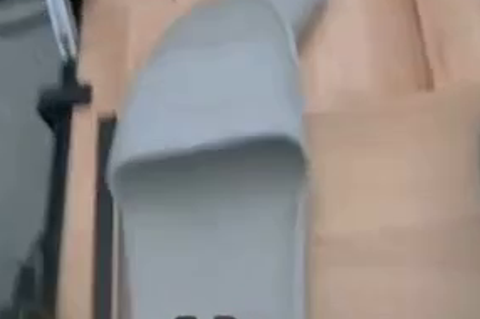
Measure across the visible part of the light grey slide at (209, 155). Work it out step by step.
True span ≈ 9.5 cm
Edge pixels: (112, 150), (307, 161)
Span in the image = √((307 − 112)² + (161 − 150)²) = 195 px
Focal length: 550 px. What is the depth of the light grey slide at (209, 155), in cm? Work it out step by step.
Distance from the camera = focal length × true span / span in the image = 550 × 9.5 / 195 = 26.8 cm
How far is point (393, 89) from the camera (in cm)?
46.6
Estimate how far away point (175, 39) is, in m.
0.309
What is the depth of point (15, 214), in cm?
164.0
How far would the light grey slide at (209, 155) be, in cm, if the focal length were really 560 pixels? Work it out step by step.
Distance from the camera = focal length × true span / span in the image = 560 × 9.5 / 195 = 27.3 cm
